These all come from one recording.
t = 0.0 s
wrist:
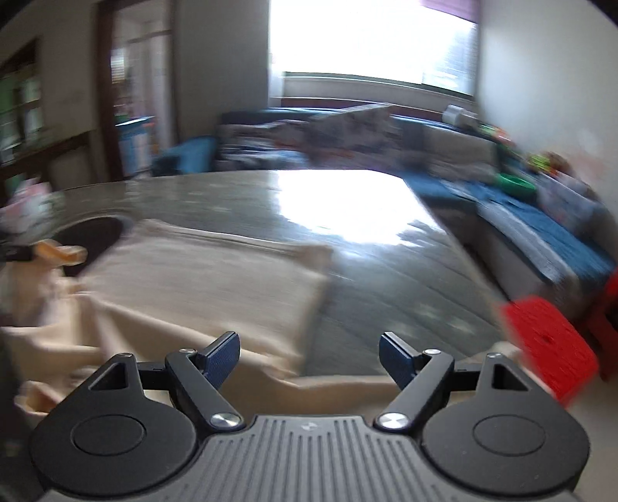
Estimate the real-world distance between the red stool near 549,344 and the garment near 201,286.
About 26.1 inches
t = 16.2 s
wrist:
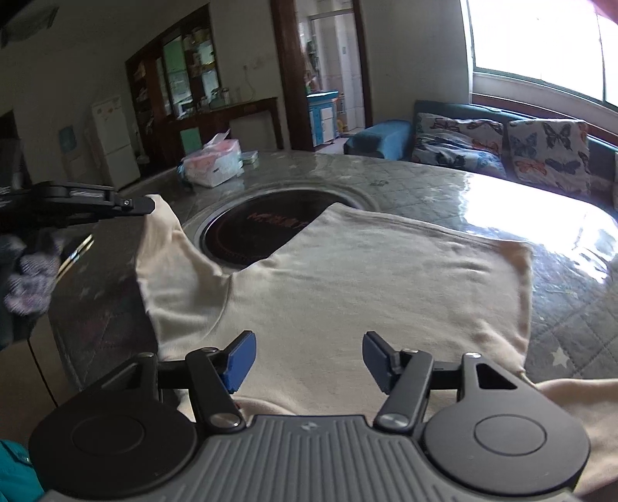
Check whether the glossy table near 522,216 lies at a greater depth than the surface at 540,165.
No
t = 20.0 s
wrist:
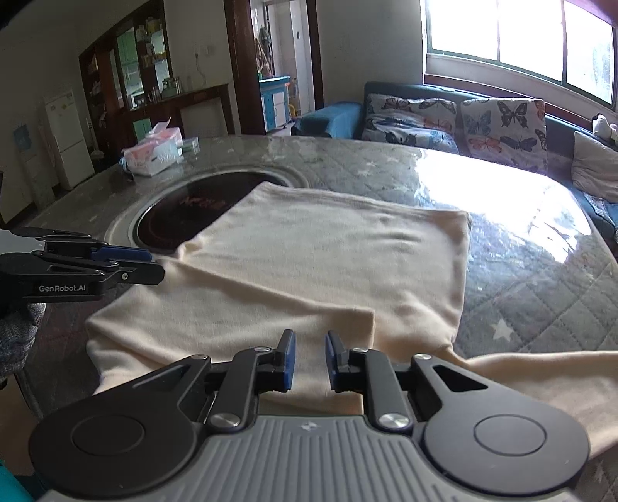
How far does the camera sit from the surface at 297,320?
About 8.2 inches
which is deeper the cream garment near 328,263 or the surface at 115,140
The surface at 115,140
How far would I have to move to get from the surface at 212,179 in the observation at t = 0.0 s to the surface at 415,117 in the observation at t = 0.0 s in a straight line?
About 90.8 inches
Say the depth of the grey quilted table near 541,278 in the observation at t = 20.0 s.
About 8.8 inches
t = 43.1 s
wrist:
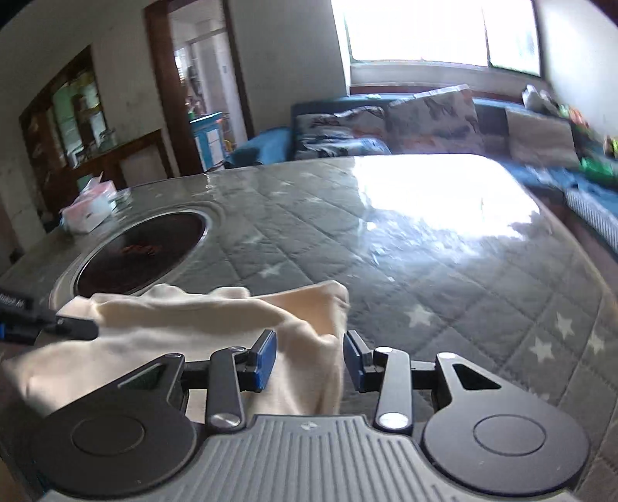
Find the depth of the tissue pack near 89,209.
About 19.2 inches
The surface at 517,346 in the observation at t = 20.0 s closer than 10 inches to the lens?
Yes
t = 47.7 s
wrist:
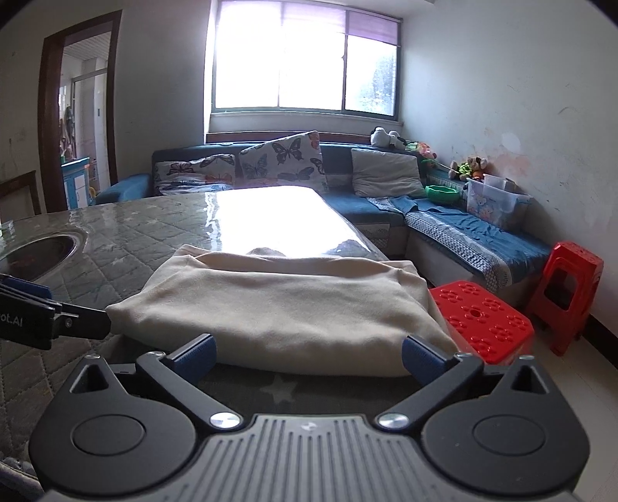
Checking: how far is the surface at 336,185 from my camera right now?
About 85.9 inches
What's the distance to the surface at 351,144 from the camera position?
About 88.9 inches
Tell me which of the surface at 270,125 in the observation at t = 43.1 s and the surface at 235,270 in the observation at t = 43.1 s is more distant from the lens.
The surface at 270,125 in the observation at t = 43.1 s
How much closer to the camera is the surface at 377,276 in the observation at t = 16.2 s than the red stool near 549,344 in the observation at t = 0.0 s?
6.4 inches
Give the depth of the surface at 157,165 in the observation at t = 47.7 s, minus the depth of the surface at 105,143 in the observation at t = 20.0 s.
-59.0 inches
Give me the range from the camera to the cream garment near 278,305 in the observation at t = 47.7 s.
About 8.8 inches
